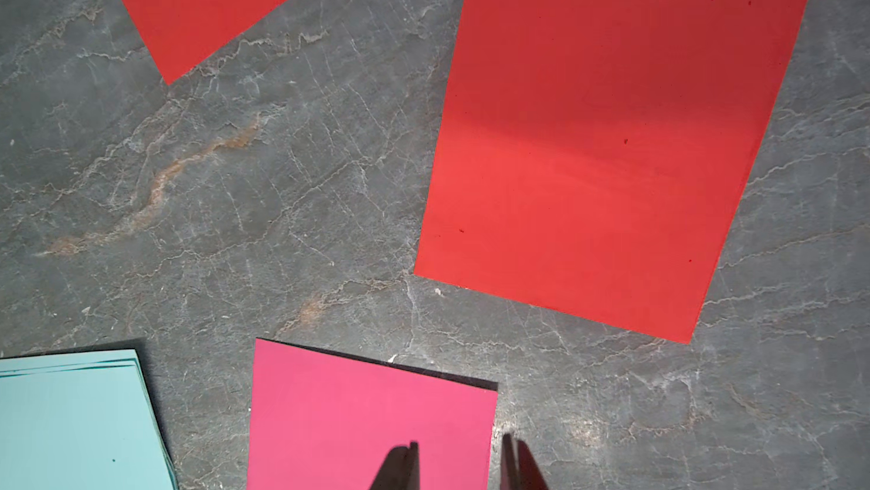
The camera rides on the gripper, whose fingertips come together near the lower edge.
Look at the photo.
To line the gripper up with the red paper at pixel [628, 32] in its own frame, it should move 3.3 inches to the right and 3.6 inches up.
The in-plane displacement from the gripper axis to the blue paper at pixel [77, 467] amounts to 10.2 inches to the left and 6.1 inches down.
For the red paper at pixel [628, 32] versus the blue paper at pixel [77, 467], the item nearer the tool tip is the red paper.
